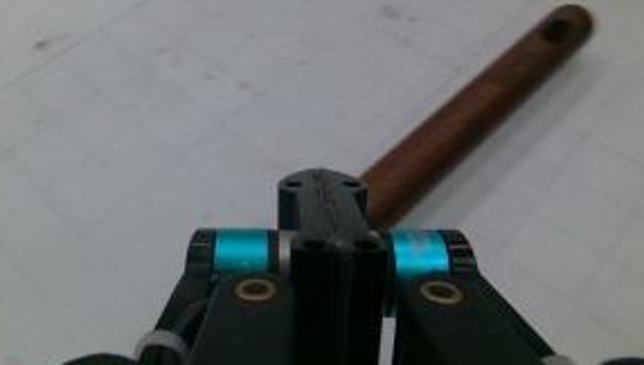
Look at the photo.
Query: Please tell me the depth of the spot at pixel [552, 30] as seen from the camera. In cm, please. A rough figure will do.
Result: 19cm, roughly.
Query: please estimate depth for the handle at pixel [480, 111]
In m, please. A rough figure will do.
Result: Roughly 0.16m.
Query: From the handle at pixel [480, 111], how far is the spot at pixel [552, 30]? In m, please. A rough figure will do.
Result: The distance is about 0.05m.
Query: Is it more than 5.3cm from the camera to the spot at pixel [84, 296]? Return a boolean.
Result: true
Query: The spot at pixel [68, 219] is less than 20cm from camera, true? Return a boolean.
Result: true
